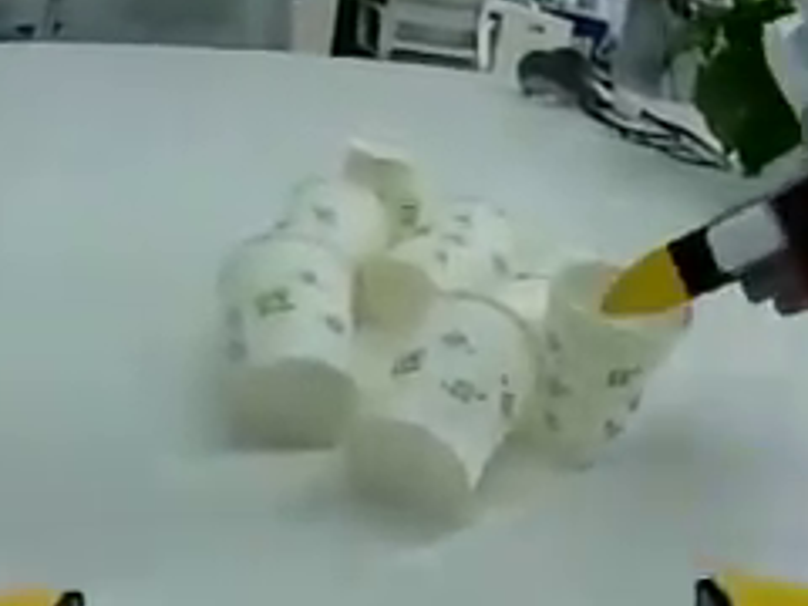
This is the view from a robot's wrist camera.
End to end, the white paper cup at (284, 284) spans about ten centimetres.
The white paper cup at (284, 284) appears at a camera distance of thirty-two centimetres.
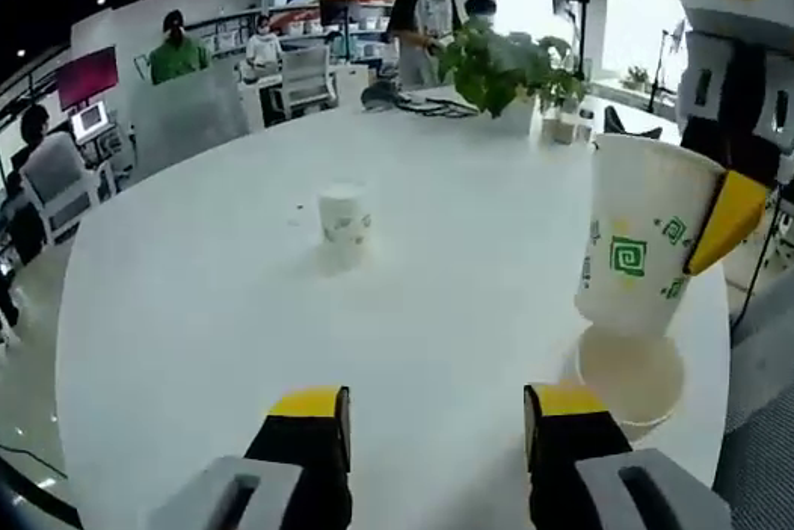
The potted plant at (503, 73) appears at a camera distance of sixty-seven centimetres.
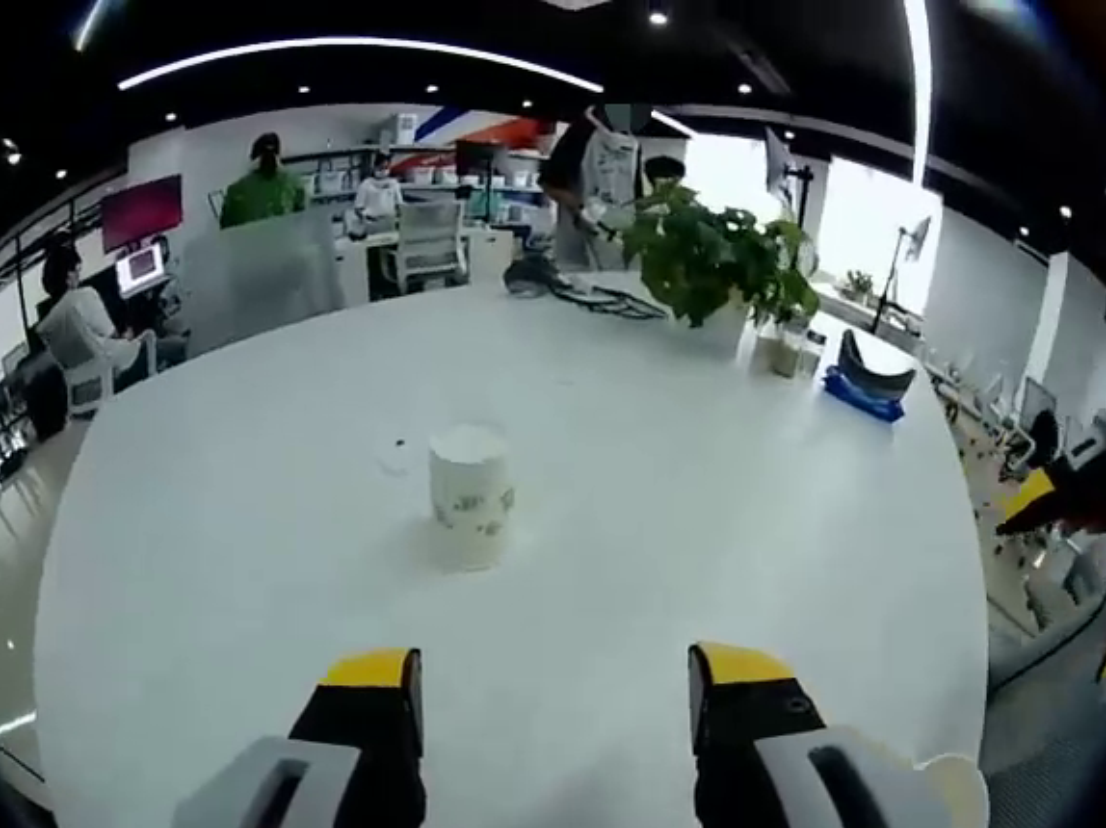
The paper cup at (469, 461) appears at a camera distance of twenty-four centimetres.
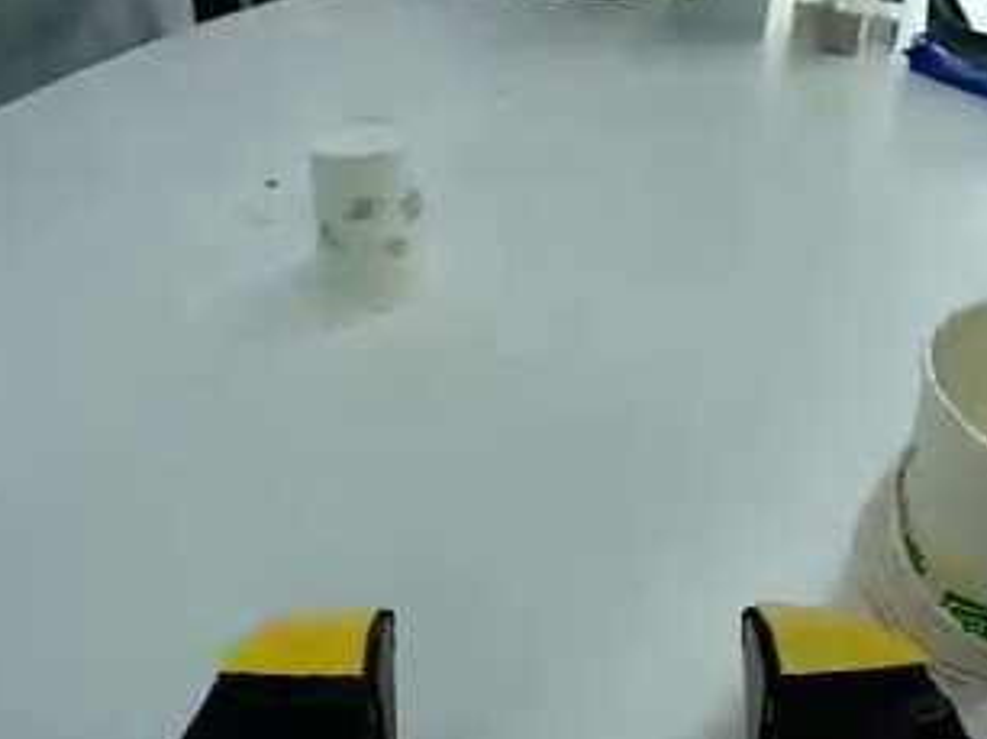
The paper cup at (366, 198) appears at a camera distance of thirty-two centimetres.
